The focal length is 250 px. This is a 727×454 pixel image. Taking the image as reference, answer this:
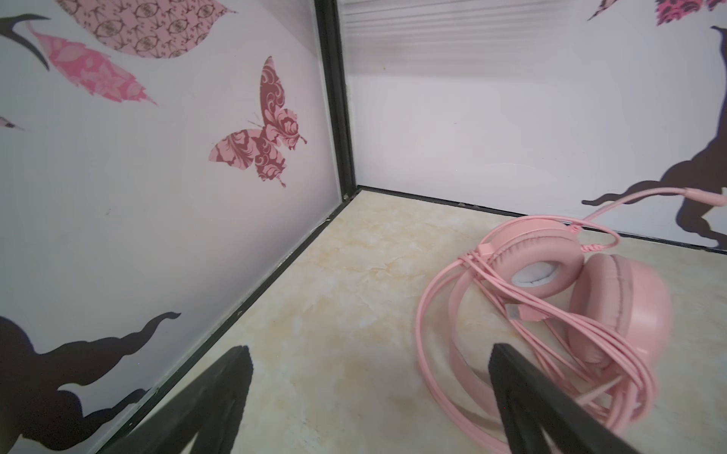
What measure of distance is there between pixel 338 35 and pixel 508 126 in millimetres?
340

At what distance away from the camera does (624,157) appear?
0.391 m

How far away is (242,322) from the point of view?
1.059 ft

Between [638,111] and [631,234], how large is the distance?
187 millimetres

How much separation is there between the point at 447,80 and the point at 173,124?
410 mm

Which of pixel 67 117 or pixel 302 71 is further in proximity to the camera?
pixel 302 71

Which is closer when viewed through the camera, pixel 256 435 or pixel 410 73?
pixel 256 435

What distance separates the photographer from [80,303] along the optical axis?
247mm

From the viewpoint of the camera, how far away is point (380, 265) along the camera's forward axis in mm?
386

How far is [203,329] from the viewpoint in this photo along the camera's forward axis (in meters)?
0.362

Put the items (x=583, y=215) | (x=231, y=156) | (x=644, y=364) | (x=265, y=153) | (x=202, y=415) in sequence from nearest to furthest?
(x=202, y=415) → (x=644, y=364) → (x=231, y=156) → (x=265, y=153) → (x=583, y=215)

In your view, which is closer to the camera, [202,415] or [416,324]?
[202,415]

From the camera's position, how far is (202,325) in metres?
0.360

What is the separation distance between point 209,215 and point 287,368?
0.212 metres

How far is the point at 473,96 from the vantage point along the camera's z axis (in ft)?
1.435

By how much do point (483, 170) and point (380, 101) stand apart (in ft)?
0.780

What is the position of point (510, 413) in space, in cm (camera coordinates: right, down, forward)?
(4.6, 6.0, 8.3)

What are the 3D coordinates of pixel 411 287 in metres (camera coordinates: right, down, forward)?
(0.060, 0.091, 0.349)

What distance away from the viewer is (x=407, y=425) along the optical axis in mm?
226

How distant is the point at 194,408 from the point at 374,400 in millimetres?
220

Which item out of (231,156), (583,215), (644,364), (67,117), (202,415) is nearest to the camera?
(202,415)

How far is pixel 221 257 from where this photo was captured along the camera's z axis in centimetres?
37.0

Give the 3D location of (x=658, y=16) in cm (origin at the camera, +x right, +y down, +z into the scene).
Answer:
(36.1, -23.2, 31.4)
